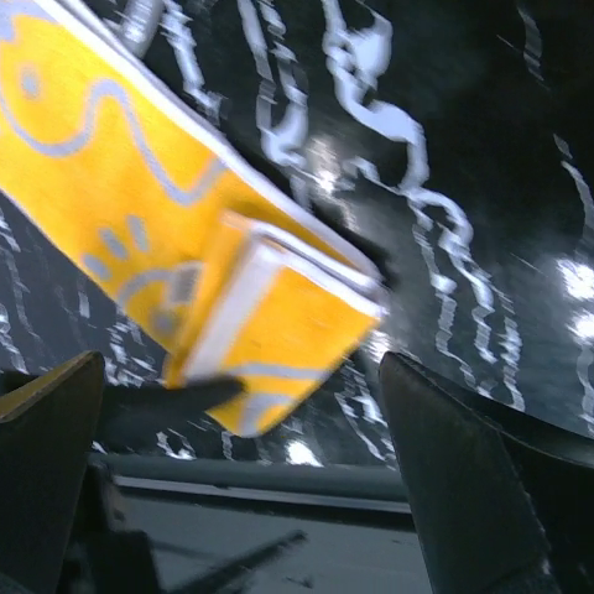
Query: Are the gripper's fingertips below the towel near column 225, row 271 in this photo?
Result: Yes.
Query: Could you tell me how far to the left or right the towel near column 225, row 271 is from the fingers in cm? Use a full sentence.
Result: The arm's lateral step to align the jaws with the towel is 0.8cm to the left.
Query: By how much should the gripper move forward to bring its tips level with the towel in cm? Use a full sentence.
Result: In the gripper's forward direction, the gap from the tips to the towel measures 7.6cm.
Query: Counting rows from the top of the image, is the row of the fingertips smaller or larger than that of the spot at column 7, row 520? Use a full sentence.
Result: The row number is smaller for the fingertips.
